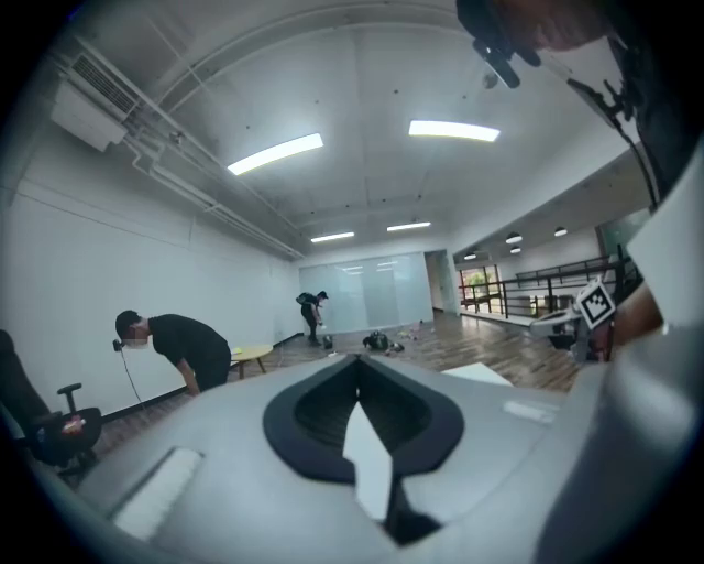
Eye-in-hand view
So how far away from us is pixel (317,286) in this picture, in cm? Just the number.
507.5

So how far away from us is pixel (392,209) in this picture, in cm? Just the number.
412.6

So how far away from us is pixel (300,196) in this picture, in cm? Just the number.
342.5

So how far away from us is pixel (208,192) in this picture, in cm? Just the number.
211.7

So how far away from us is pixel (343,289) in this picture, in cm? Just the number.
498.8

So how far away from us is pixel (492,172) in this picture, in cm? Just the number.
239.6

